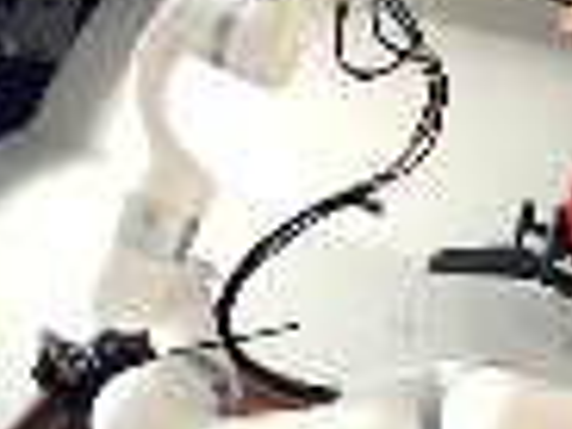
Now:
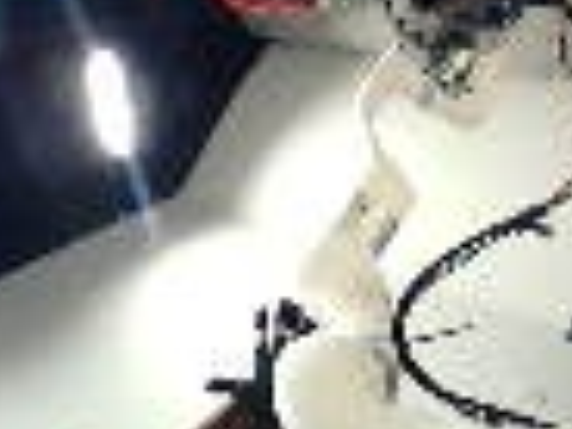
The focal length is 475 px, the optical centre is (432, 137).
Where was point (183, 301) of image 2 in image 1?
[35, 245]
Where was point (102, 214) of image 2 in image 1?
out of view
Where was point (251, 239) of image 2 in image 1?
[101, 175]
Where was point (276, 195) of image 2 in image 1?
[124, 129]
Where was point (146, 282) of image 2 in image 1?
out of view
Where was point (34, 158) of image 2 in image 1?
out of view
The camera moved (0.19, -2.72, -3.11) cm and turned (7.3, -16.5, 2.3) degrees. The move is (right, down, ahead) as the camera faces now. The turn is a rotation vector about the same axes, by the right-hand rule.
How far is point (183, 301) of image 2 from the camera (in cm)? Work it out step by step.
Match in image 1: (35, 245)
Lens distortion: too large to triangulate
Depth by eye ≈ 248.7 cm
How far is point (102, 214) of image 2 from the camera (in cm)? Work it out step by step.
Match in image 1: out of view, so can't triangulate
Depth by eye ≈ 312.0 cm
